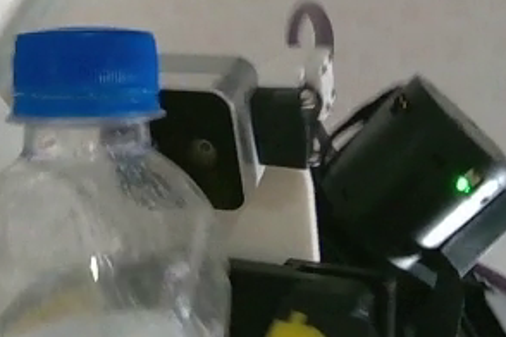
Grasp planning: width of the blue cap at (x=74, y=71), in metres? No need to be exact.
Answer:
Something like 0.02 m.
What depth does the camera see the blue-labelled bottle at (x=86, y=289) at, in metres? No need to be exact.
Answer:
Around 0.13 m.
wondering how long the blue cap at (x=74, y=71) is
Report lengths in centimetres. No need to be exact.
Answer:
I'd put the blue cap at (x=74, y=71) at 3 cm.
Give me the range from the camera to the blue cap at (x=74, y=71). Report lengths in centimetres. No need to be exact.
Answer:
Its depth is about 13 cm.
